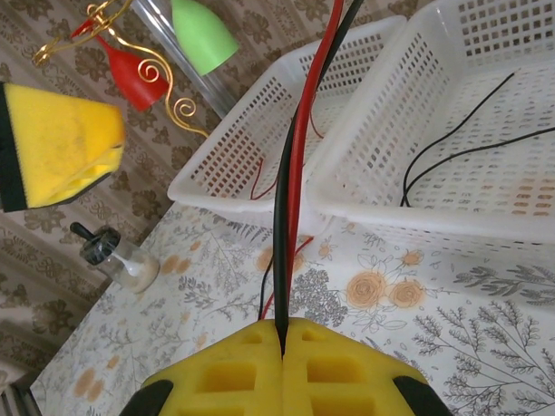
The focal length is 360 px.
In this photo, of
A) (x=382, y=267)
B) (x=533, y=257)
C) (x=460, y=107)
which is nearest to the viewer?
(x=533, y=257)

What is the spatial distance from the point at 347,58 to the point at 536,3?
247 mm

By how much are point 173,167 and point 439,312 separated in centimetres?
68.0

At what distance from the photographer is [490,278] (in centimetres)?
29.0

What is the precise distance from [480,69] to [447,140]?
12.7cm

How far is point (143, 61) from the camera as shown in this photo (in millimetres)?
634

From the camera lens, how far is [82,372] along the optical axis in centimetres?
52.7

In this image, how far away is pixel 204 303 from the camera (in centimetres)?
47.5

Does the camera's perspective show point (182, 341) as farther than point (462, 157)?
Yes

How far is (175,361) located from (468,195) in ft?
1.252

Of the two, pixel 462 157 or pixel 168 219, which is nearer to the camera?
pixel 462 157

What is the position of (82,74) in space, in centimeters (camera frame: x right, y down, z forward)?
(-38.3, -26.2, 68.6)

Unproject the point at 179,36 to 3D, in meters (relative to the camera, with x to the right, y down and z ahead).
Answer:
(-0.153, -0.266, 0.544)

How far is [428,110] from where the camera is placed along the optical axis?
43.6 centimetres

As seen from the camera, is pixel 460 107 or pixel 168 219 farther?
pixel 168 219

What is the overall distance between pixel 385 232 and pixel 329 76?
372 mm

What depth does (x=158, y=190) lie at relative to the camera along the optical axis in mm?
807

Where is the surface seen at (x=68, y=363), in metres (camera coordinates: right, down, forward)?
(-0.334, 0.249, 0.563)

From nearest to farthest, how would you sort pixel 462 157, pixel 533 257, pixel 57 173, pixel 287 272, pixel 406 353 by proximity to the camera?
pixel 287 272 → pixel 57 173 → pixel 533 257 → pixel 406 353 → pixel 462 157

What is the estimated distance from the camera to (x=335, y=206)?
0.949 feet

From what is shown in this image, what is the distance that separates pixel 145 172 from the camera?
785mm

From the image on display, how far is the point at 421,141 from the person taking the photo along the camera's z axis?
423 mm

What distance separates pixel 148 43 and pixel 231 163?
1.344 ft
